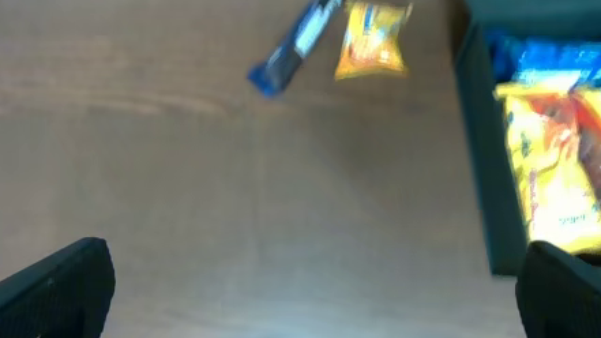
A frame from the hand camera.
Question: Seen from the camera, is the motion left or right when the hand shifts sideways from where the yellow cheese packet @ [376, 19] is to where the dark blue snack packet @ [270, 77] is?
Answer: Left.

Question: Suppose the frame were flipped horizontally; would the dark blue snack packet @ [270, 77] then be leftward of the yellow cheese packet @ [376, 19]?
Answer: No.

